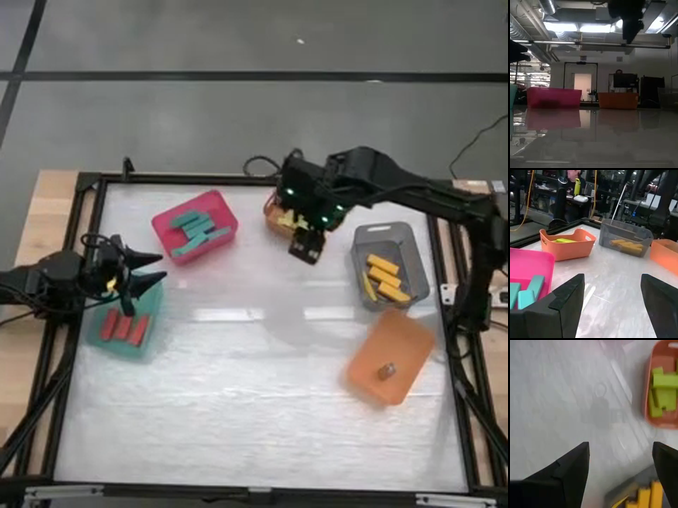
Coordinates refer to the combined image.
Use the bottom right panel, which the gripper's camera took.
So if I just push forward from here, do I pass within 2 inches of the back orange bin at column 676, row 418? No.
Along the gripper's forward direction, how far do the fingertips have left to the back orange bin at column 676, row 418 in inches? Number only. 8.5
